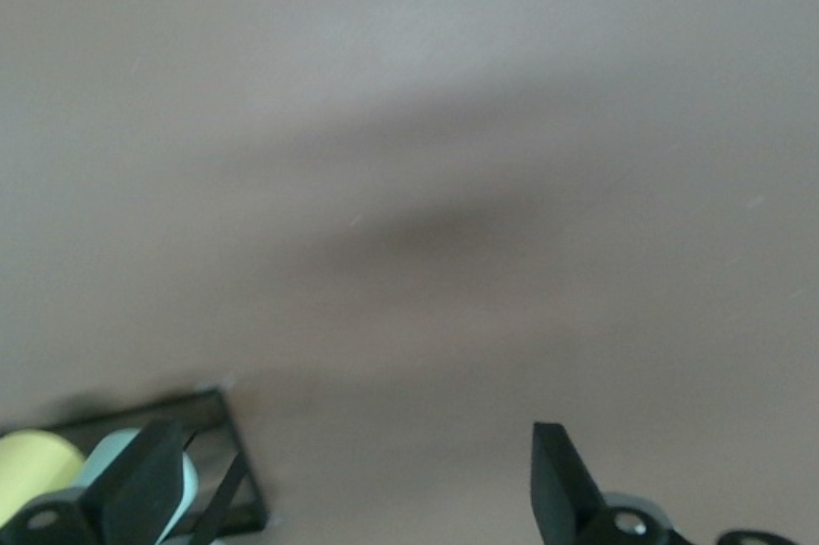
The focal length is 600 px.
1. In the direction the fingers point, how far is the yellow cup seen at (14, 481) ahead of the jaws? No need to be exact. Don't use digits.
Eight inches.
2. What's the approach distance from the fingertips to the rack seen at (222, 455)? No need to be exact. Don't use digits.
Twelve inches.
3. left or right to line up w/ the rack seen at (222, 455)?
Left.
